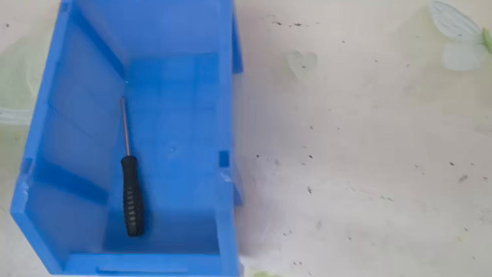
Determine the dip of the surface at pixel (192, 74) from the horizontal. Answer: 0 degrees
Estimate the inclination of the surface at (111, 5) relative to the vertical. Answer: 4 degrees
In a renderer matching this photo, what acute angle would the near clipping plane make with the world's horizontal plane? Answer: 21 degrees
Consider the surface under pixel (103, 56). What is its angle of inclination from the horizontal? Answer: 88 degrees
